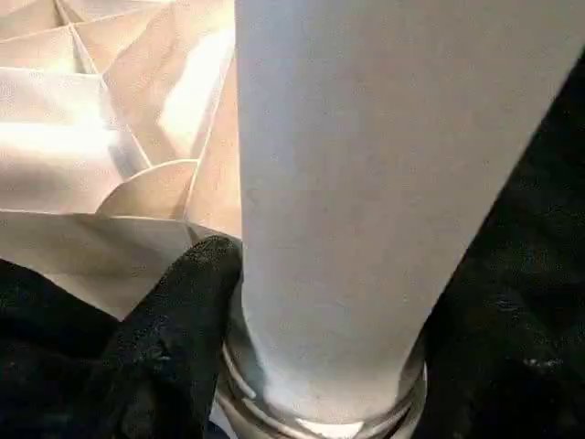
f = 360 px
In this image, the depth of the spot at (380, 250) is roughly 6 cm.
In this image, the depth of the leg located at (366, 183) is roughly 6 cm.
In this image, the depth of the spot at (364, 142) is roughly 5 cm.
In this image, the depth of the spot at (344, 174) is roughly 5 cm.
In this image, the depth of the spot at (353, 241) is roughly 6 cm.
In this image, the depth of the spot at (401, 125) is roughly 5 cm.
